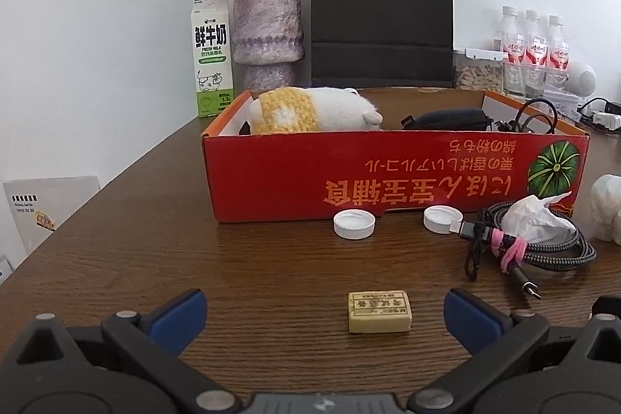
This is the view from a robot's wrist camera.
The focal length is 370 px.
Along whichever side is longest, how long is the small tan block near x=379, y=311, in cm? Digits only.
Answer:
3.2
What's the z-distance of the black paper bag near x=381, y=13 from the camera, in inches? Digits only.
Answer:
23.3
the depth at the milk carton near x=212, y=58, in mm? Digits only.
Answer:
638
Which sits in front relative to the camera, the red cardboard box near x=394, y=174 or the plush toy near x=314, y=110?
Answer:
red cardboard box
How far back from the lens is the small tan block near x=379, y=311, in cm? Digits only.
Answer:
18.0
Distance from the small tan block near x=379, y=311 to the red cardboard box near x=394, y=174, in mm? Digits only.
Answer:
122
